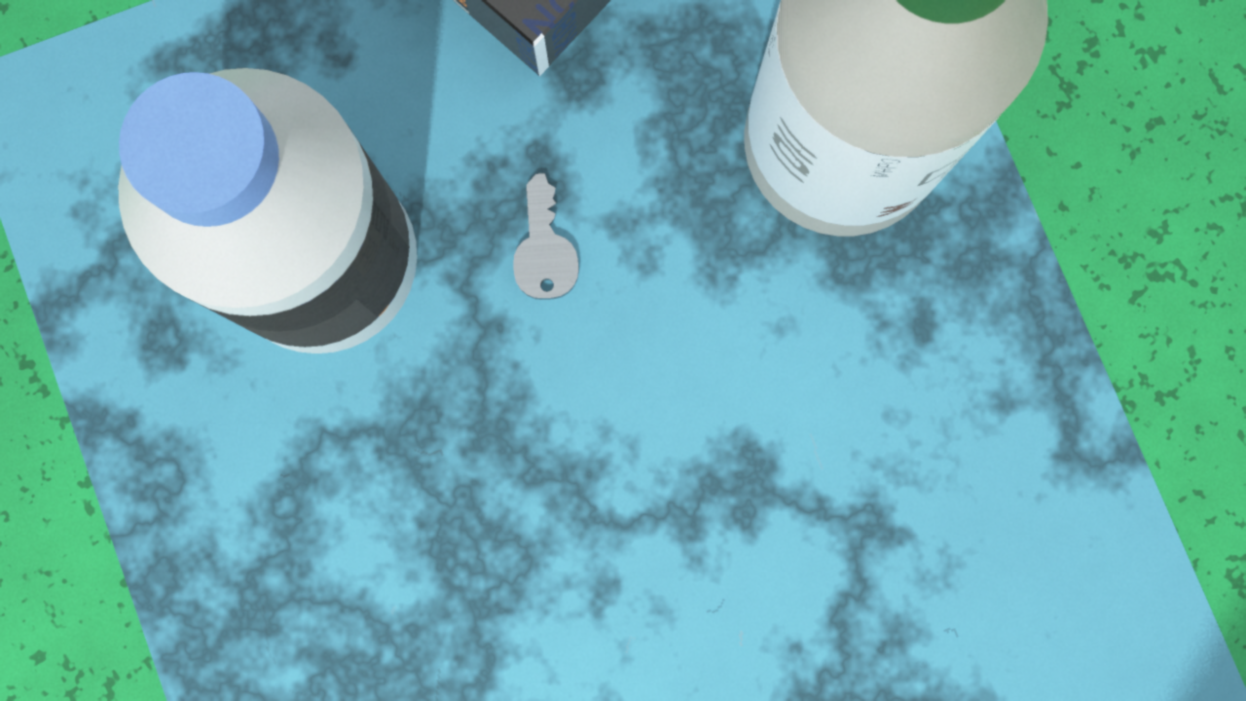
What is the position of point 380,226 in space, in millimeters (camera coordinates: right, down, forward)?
(-61, -31, 350)

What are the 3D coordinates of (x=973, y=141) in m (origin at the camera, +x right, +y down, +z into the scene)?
(0.084, -0.050, 0.333)

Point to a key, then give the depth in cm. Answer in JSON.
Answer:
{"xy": [544, 248], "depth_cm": 40.8}

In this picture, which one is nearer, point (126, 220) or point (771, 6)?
point (126, 220)

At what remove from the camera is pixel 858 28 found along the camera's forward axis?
0.965 feet

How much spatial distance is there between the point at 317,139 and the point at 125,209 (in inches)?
1.91

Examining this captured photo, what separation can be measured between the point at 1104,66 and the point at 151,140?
0.913 ft

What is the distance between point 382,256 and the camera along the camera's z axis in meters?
0.361

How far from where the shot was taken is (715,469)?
403 mm

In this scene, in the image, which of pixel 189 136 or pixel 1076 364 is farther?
pixel 1076 364

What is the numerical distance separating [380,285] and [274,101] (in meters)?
0.072

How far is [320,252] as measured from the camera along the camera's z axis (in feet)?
1.050

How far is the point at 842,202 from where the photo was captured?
37.3 cm

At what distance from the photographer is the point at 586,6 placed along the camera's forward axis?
0.404 m

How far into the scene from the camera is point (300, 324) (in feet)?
1.167

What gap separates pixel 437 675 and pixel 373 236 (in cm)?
13.1

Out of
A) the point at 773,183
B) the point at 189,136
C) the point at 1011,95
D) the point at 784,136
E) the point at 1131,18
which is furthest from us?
the point at 1131,18

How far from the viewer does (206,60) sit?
1.374 feet
